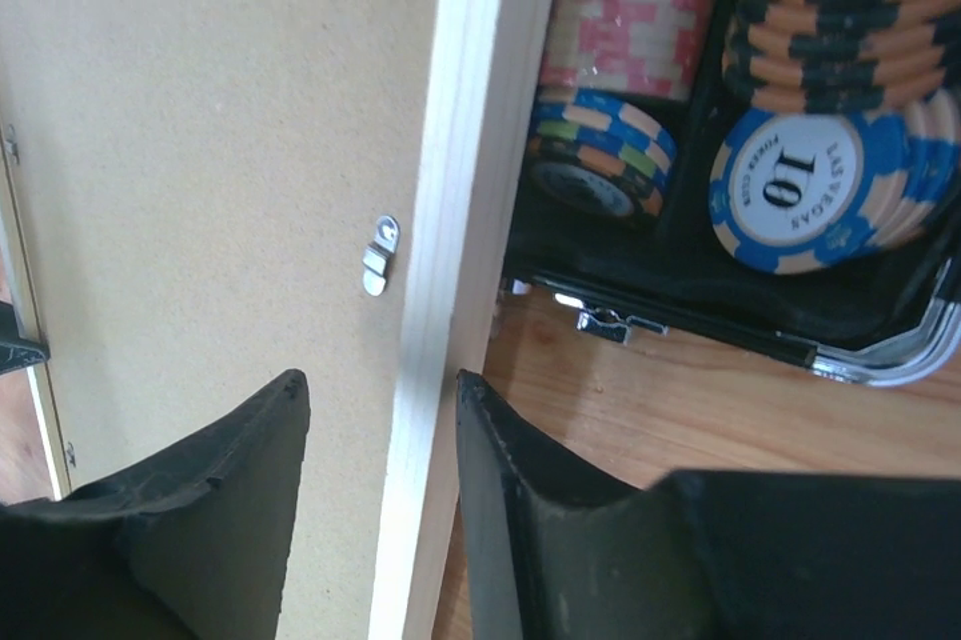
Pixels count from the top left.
the metal clip at pixel (385, 243) lateral offset from the jaws (centimeters): 0.2 to the right
the case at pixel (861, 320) left-right offset from the jaws (centimeters): 9.5 to the right
tool tip to the metal clip at pixel (385, 243) along axis (centimeters): 3.9
